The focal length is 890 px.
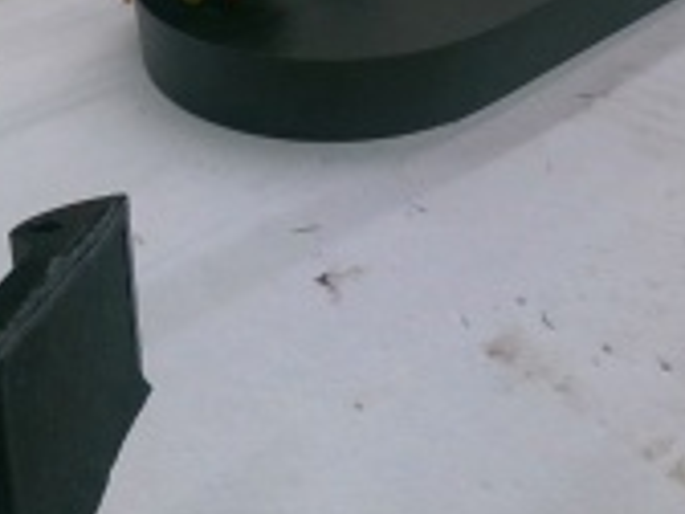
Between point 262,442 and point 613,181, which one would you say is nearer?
point 262,442

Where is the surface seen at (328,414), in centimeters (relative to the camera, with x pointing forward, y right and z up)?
(20.3, -0.3, -3.6)

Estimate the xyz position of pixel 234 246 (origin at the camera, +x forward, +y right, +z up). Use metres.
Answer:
(0.249, -0.030, 0.003)

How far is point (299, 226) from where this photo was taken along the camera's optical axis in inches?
10.05

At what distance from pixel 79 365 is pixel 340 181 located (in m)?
0.19

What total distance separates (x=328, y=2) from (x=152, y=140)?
0.376ft

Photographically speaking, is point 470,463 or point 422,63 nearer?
point 470,463

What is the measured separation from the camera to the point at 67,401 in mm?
84

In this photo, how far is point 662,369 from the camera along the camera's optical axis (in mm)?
211

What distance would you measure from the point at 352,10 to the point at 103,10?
106 millimetres

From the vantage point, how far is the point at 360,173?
275mm

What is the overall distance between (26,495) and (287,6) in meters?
0.31

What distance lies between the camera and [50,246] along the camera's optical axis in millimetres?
90

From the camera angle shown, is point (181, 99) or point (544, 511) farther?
point (181, 99)

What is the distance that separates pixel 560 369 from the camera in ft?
0.69

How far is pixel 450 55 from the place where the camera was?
0.914 feet

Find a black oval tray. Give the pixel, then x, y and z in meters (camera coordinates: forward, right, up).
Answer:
(442,79), at (0.282, 0.032, 0.057)

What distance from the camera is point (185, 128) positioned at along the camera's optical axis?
0.30m
